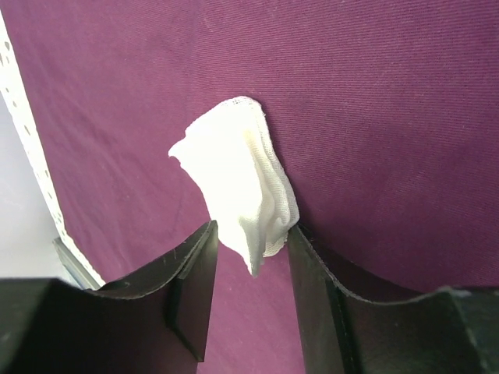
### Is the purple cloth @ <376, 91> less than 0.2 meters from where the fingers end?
Yes

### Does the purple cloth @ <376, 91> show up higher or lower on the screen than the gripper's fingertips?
Higher

